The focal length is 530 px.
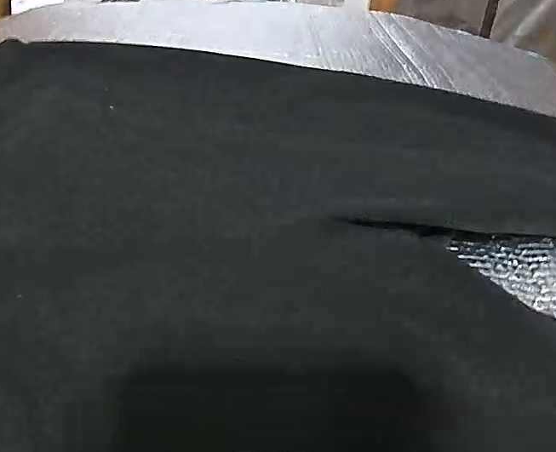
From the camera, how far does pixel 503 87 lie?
421 millimetres

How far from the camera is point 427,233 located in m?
0.198

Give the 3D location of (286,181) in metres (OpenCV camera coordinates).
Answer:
(0.003, -0.017, 0.197)

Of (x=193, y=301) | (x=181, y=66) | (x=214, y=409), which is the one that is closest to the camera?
(x=214, y=409)

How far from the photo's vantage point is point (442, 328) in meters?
0.147

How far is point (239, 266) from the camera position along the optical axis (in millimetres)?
157

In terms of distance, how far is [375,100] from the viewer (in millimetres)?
271

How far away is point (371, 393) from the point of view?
0.128m

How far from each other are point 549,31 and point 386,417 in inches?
74.59

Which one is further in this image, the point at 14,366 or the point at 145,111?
the point at 145,111

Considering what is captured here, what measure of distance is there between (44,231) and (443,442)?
0.139 m

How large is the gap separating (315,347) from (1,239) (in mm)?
109

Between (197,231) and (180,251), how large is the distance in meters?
0.011

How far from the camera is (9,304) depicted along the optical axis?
138mm

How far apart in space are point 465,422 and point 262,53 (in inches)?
13.04

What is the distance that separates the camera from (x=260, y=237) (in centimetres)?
16.9

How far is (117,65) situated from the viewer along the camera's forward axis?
0.261 metres

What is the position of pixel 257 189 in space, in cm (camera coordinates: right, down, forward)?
(-0.7, -1.3, 19.0)

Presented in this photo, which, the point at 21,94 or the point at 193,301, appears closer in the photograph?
the point at 193,301

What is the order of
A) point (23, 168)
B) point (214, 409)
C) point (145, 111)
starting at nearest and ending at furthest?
point (214, 409), point (23, 168), point (145, 111)

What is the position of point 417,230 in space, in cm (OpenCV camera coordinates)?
(5.3, 0.1, 19.5)

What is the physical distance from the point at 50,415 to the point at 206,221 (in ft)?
0.270

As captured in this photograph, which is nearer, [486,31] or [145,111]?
[145,111]
